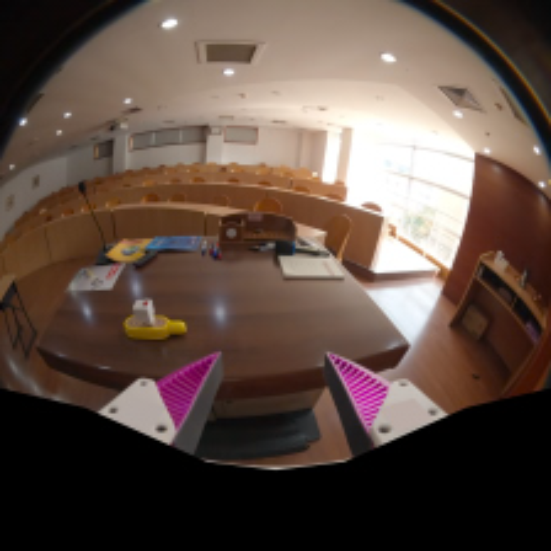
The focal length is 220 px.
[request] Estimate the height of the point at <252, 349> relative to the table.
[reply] 0.0 inches
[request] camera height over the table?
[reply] 16.5 inches
